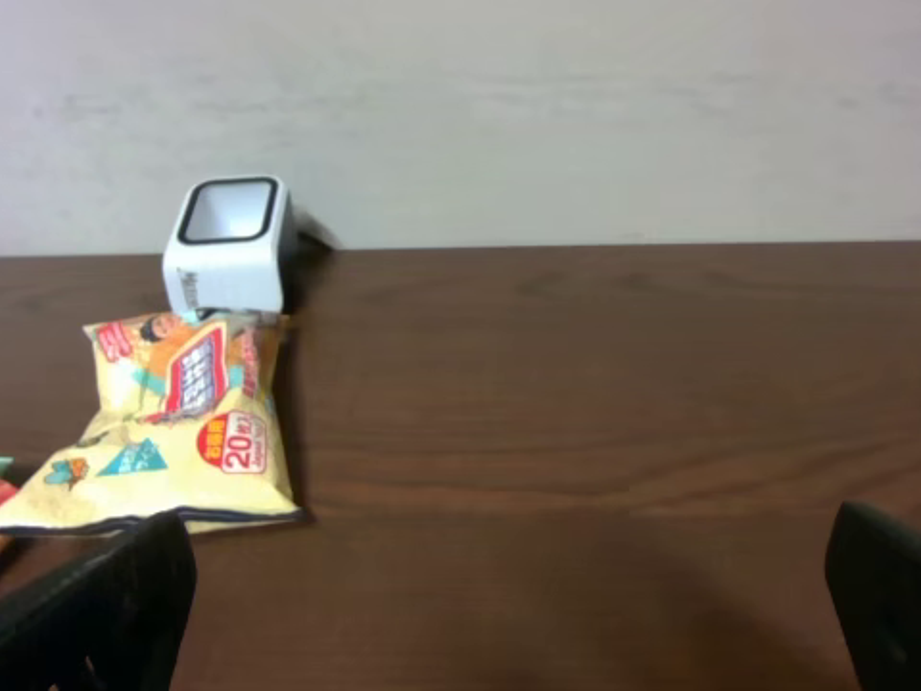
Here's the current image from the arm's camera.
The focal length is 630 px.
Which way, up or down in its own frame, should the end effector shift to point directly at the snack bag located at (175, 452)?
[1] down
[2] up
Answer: [1]
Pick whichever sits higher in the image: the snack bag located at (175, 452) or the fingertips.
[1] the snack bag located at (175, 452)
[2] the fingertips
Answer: [1]
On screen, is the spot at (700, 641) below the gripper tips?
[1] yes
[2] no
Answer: [1]
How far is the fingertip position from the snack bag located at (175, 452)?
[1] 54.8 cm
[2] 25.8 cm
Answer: [2]
